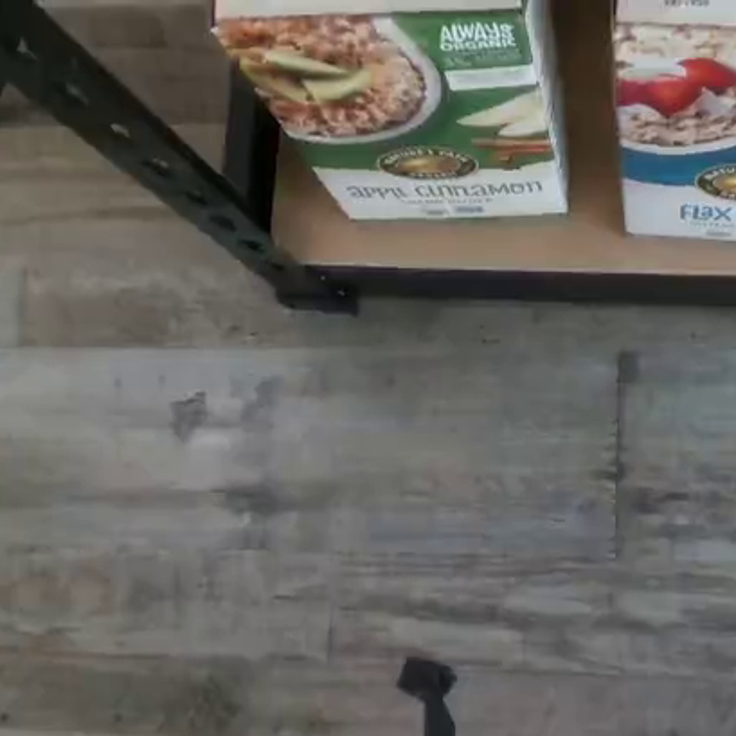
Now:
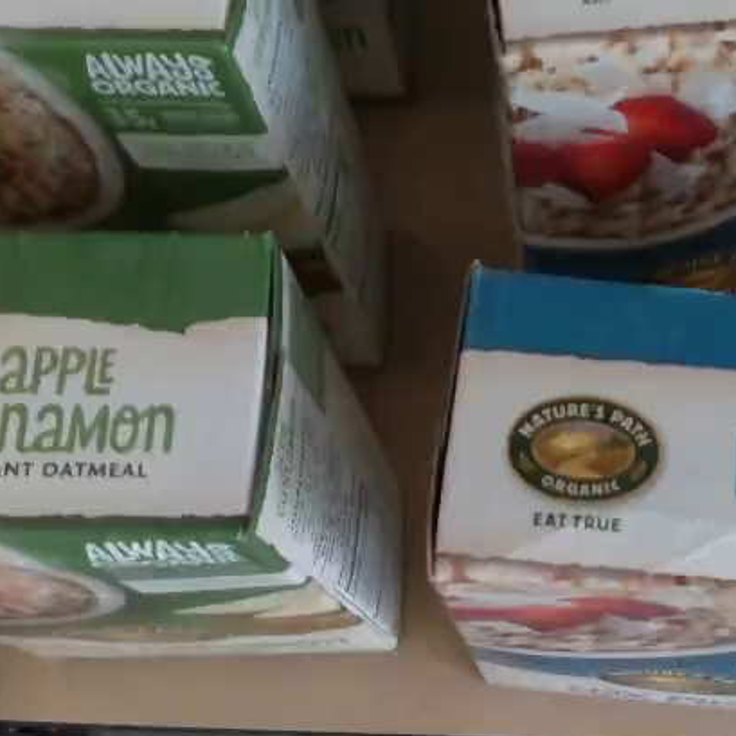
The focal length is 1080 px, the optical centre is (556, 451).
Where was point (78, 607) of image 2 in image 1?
[412, 112]
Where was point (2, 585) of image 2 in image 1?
[386, 79]
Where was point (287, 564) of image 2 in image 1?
[533, 60]
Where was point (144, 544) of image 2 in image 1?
[472, 28]
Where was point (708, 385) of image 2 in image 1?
out of view
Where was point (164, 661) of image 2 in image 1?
[421, 226]
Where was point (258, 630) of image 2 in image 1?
[496, 160]
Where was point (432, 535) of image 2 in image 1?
[615, 15]
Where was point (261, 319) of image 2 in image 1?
out of view
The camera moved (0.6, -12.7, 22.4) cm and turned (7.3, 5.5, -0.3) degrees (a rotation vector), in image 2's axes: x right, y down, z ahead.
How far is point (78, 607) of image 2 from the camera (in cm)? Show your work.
Same point in image 1: (412, 112)
Lens distortion: small
Corrected for the turn = (412, 112) rotated by (-7.3, -5.5, 0.3) degrees = (312, 253)
Parallax in y = 253 - 607 = -354 px
Pixels from centre = 253 - 451 = -198 px
Depth = (focal length * move down - pixels from centre * move ahead) / parallax = (1080 * (-12.7) - (-198) * 22.4) / (-354) = (-13716 - (-4435.2)) / (-354) = -9280.8 / (-354) = 26.2 cm
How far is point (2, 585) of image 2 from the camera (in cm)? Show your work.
Same point in image 1: (386, 79)
Lens distortion: small
Corrected for the turn = (386, 79) rotated by (-7.3, -5.5, 0.3) degrees = (287, 221)
Parallax in y = 221 - 585 = -364 px
Pixels from centre = 221 - 451 = -230 px
Depth = (focal length * move down - pixels from centre * move ahead) / parallax = (1080 * (-12.7) - (-230) * 22.4) / (-364) = (-13716 - (-5152)) / (-364) = -8564 / (-364) = 23.5 cm
